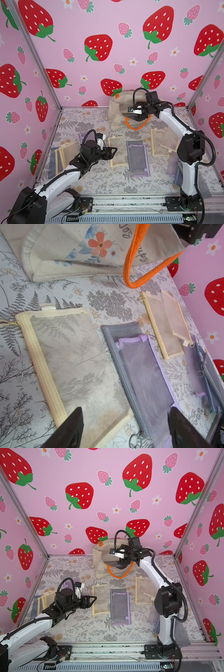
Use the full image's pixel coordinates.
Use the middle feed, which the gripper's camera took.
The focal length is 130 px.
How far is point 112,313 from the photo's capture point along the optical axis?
321mm

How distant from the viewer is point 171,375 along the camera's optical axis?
34.1 centimetres

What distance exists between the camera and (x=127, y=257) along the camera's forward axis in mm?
215

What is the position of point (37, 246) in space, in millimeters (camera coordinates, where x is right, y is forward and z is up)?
(-118, 226, 135)

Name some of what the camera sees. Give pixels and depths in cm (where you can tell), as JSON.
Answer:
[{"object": "grey-lilac pouch", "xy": [143, 375], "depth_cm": 28.5}, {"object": "cream mesh pouch", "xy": [73, 359]}]

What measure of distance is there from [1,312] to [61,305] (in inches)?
3.42

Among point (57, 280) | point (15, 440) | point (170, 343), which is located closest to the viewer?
point (15, 440)

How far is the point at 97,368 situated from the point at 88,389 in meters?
0.040

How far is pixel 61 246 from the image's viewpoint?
226 mm

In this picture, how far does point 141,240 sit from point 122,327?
0.588 ft

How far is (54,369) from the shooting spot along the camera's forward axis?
20.9cm

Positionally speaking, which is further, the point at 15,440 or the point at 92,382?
the point at 92,382

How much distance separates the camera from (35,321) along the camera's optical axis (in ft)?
0.736

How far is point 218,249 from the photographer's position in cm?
52.8

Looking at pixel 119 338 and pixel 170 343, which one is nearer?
pixel 119 338

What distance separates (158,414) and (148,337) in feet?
0.579

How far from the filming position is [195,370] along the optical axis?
0.396 m

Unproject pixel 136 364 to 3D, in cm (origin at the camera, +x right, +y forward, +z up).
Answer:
(5.8, 28.7, -6.4)
